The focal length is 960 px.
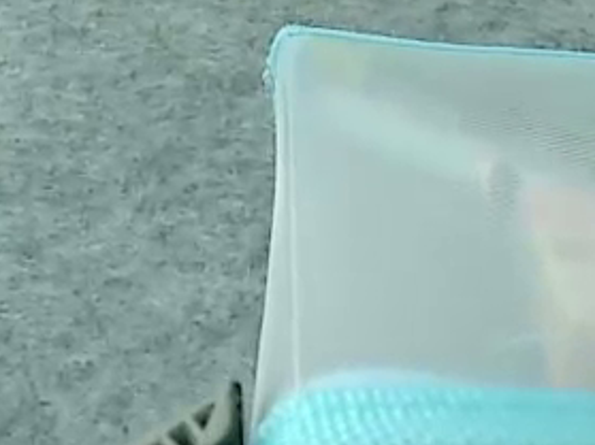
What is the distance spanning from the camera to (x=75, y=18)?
0.291 m

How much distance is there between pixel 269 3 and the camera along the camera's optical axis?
0.290 meters

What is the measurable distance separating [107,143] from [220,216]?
4.0cm

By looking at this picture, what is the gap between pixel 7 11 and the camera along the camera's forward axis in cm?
29.3

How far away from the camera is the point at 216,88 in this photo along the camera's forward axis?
0.888 ft

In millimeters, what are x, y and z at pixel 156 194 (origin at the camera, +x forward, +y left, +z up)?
(250, 36, 7)

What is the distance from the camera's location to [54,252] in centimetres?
24.1

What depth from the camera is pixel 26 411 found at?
217 mm

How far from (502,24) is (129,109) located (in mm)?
109

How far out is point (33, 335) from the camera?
0.228m

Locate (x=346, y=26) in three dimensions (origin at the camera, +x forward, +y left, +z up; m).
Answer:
(0.283, -0.014, 0.057)

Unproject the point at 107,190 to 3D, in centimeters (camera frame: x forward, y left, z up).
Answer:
(25.2, 4.9, 0.8)

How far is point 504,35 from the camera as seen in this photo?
27.7 centimetres

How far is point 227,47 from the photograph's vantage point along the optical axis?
0.280 metres
